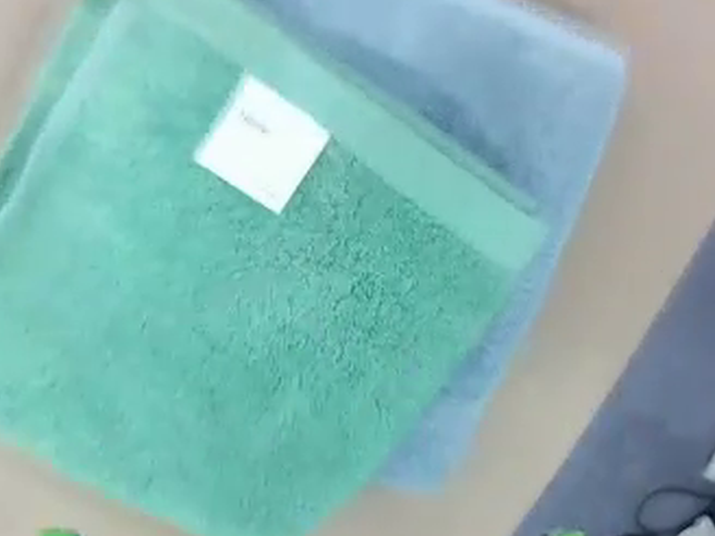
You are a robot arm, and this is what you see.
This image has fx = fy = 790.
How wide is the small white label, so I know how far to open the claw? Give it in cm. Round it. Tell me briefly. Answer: My estimate is 3 centimeters.
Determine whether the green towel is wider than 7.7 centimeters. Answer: yes
